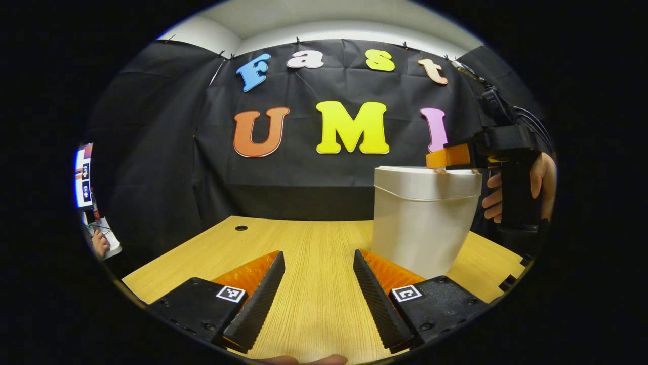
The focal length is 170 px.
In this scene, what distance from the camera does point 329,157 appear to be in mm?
692

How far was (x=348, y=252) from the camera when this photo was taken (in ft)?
1.344

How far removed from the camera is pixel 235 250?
38.0cm

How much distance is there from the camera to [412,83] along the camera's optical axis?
61.9cm

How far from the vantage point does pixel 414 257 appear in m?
0.215

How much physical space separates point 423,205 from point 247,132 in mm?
775

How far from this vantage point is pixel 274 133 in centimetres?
69.5

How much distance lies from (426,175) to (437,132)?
675 millimetres

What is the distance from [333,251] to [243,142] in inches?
26.16

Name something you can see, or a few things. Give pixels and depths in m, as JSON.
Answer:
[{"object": "wooden desk", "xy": [314, 238], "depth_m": 0.505}]

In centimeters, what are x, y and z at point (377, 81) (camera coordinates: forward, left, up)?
(64.5, -29.4, 62.5)

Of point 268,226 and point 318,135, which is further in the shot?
point 318,135

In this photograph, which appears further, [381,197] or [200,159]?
[200,159]

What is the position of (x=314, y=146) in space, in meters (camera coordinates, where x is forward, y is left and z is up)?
(0.697, 0.032, 0.202)

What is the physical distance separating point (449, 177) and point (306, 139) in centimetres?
62.1

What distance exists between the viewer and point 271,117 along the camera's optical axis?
690mm

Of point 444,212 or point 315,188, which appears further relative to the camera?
point 315,188

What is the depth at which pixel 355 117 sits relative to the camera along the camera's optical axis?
2.199ft
